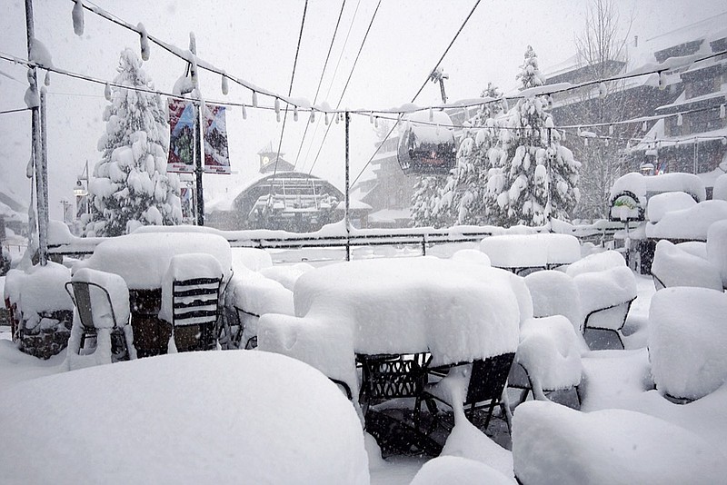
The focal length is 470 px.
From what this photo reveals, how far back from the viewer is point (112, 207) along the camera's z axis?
62.3ft

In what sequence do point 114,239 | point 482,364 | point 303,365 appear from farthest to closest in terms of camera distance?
1. point 114,239
2. point 482,364
3. point 303,365

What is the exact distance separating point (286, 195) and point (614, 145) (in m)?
17.7

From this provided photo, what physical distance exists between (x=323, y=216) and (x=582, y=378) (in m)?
24.5

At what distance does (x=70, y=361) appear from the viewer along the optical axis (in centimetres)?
464

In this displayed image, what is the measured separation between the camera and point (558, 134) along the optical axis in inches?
771

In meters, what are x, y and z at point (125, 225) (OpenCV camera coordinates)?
(-9.63, -0.68, 19.17)

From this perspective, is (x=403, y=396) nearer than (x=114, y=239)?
Yes

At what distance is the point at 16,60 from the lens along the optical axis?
5.80m

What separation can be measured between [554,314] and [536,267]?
3.01 m

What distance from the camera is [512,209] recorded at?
61.8ft

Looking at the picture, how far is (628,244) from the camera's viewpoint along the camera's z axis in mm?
13203

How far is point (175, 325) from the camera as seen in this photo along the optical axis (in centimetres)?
439

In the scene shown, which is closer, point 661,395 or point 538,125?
point 661,395

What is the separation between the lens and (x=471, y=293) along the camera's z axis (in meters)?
2.99

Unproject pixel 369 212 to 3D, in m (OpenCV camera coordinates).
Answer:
(0.41, -2.13, 33.09)

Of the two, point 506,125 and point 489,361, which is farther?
point 506,125

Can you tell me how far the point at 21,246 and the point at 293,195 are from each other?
14596mm

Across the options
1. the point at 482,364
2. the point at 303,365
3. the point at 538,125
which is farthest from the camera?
the point at 538,125

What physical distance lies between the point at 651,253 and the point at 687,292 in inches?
408

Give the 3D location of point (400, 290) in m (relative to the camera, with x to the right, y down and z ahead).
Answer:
(0.24, 0.31, 3.05)

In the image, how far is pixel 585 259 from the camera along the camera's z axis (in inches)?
251

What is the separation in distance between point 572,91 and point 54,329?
26.7m
